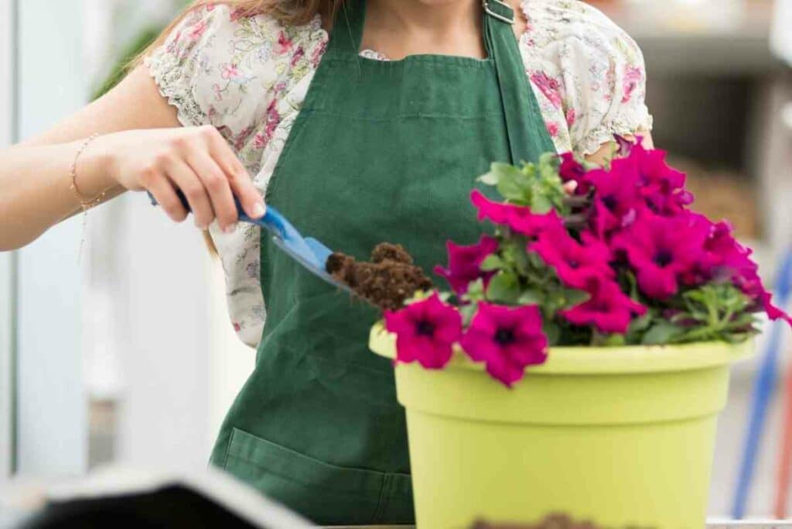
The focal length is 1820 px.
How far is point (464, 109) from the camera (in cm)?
191.5
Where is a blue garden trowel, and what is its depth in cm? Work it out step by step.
Position in the image: (287, 241)
Endpoints: (149, 194), (353, 292)
Apparent size = sqrt((353 - 149)^2 + (292 - 194)^2) = 226 px
Real size ≈ 20.0 cm
Depth = focal length * real size / apparent size = 1820 * 20.0 / 226 = 161.1 cm
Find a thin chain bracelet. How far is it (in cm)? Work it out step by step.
Position in the image: (80, 194)
Endpoints: (78, 262), (93, 134)
Apparent size = sqrt((93 - 78)^2 + (262 - 134)^2) = 129 px
Real size ≈ 12.7 cm
Depth = focal length * real size / apparent size = 1820 * 12.7 / 129 = 179.2 cm
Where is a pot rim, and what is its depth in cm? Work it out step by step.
Position in the image: (600, 356)
Endpoints: (369, 346), (749, 356)
Apparent size = sqrt((749 - 369)^2 + (356 - 346)^2) = 380 px
Real size ≈ 30.0 cm
Depth = focal length * real size / apparent size = 1820 * 30.0 / 380 = 143.7 cm
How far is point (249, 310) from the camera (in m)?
1.993
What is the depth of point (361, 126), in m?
1.896
